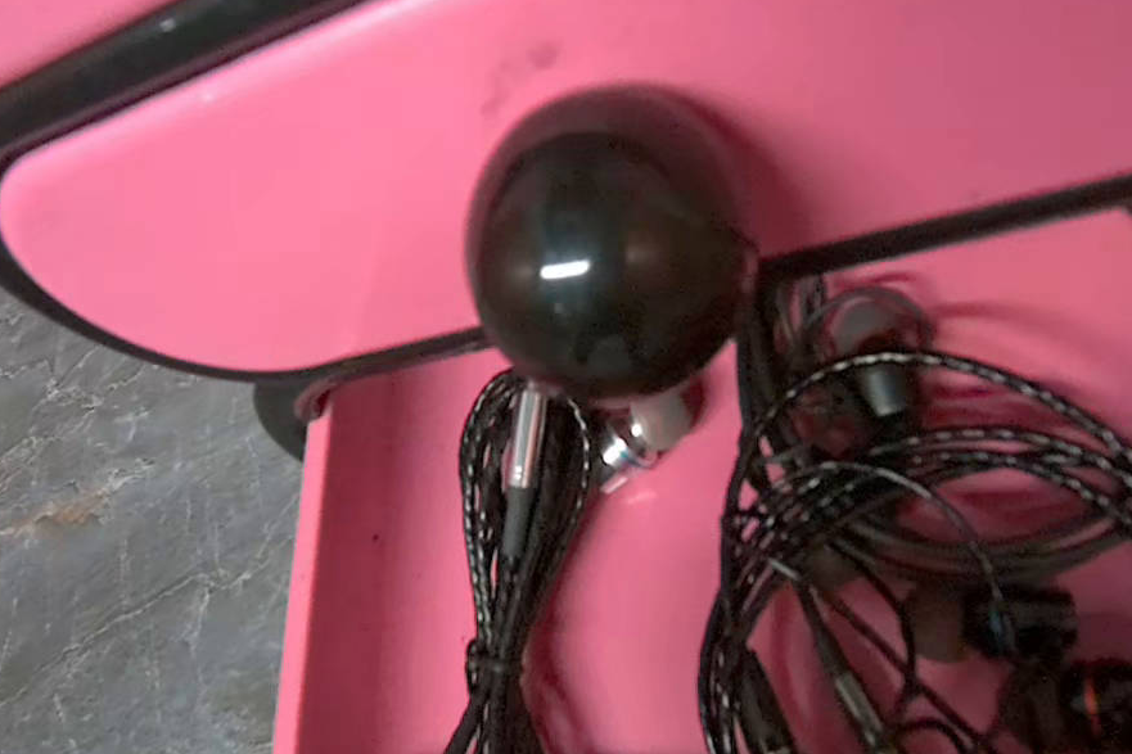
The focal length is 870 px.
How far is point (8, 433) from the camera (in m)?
0.305
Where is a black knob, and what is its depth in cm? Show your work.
Location: (612, 257)
Edge pixels: (472, 284), (732, 212)
Size in pixels = √((732 − 472)² + (284 − 212)²) = 270 px
Actual size ≈ 2.6 cm
Depth = focal length × actual size ÷ size in pixels = 870 × 2.6 ÷ 270 = 8.4 cm
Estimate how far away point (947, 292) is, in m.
0.156
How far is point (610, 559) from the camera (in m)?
0.167
